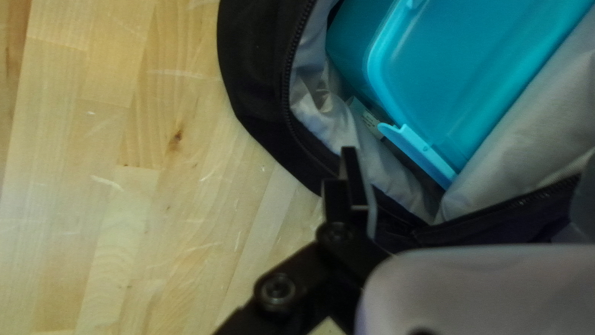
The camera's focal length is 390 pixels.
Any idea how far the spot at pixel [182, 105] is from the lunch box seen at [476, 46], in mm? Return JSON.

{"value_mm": 187}

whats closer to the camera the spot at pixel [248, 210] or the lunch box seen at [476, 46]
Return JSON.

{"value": "lunch box seen at [476, 46]"}

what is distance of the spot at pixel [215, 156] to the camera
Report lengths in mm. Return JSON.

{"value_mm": 289}

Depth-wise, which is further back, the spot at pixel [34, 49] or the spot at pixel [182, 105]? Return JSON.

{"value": "spot at pixel [182, 105]"}

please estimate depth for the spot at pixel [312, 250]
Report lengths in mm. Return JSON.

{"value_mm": 117}

